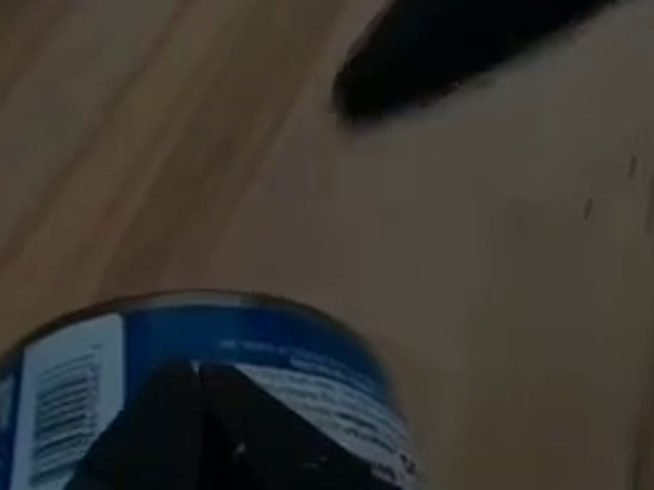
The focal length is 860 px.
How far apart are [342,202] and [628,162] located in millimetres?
92

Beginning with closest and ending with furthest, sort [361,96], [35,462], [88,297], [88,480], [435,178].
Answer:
[88,480]
[35,462]
[361,96]
[88,297]
[435,178]

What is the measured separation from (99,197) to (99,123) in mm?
29

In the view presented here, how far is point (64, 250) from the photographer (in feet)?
0.743

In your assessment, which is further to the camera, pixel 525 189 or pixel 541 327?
pixel 525 189

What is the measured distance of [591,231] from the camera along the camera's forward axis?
10.55 inches

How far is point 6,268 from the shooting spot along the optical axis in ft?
0.718

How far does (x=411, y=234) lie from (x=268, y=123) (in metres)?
0.056

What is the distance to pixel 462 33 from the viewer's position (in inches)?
5.50

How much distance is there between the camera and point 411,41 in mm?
136

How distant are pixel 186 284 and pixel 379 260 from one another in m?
0.054

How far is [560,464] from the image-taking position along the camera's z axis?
221 millimetres

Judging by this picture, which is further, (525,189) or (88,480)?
(525,189)

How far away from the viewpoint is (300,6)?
12.02 inches

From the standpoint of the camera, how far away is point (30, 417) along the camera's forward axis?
0.117 m

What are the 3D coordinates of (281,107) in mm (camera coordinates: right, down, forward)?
(-15, -43, 274)

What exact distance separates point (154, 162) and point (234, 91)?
0.131 feet

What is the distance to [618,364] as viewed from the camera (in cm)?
24.2

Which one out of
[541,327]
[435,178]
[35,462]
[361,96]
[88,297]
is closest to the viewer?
[35,462]

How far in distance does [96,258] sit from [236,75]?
85 mm

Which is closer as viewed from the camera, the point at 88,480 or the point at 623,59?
the point at 88,480

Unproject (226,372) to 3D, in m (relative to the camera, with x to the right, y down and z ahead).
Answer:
(-0.012, 0.015, 0.102)

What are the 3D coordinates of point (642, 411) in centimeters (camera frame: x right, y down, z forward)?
(7.6, 4.2, 23.5)
